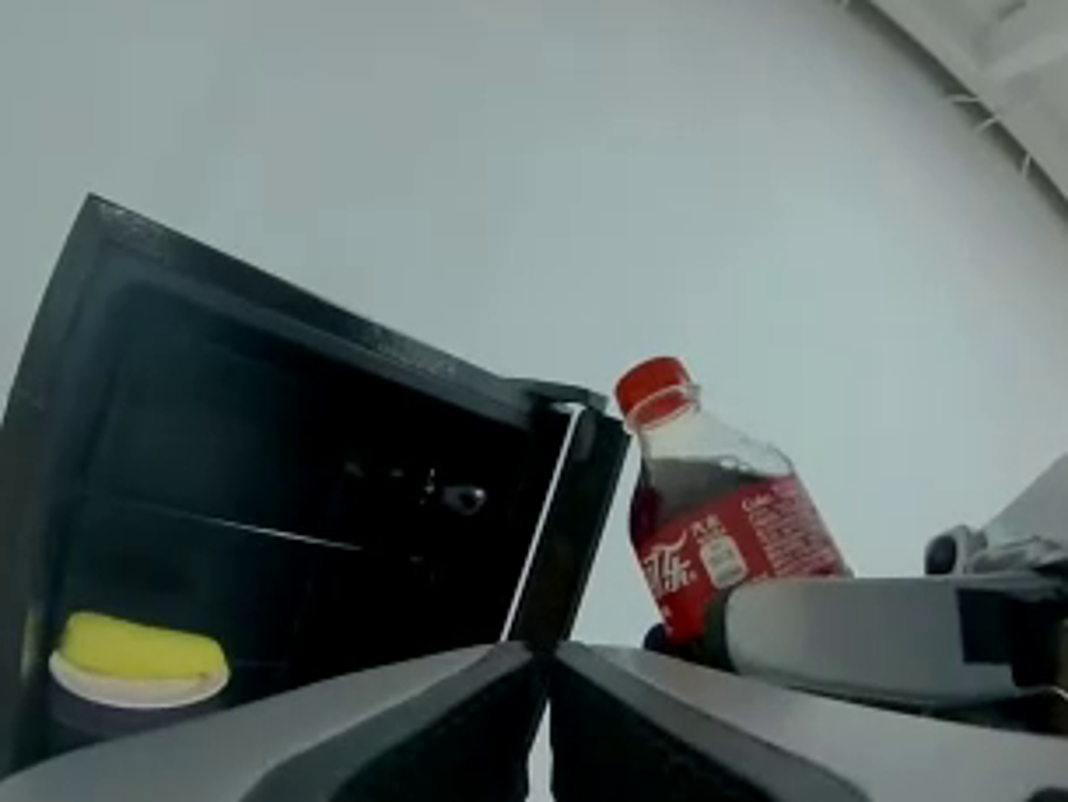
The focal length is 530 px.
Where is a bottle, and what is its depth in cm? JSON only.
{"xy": [723, 513], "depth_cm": 14.6}
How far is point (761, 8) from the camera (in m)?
1.332
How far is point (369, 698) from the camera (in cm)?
8.0
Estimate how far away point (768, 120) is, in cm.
129.0
